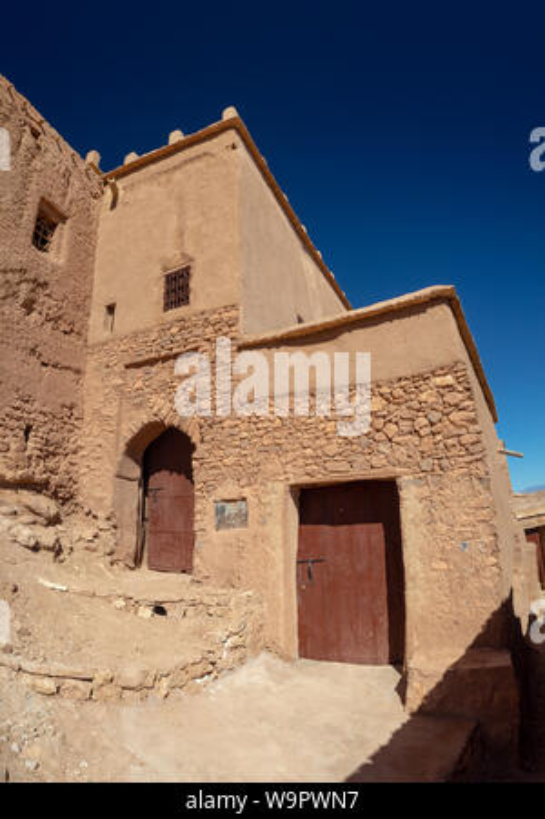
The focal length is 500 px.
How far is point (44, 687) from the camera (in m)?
3.963
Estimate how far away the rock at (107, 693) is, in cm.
419.9
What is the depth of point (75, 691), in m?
4.086
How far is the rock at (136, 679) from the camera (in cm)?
436.9
